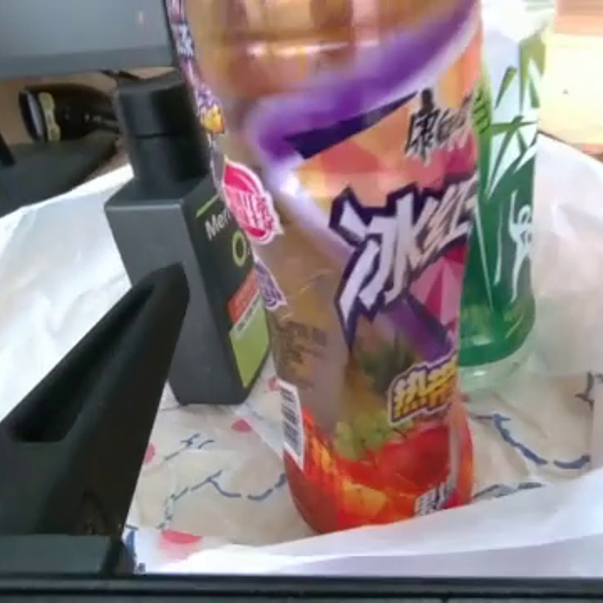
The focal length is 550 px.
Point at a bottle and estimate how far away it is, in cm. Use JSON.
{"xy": [175, 226], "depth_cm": 19.6}
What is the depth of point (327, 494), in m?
0.159
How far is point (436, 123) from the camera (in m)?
0.101
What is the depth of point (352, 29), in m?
0.087
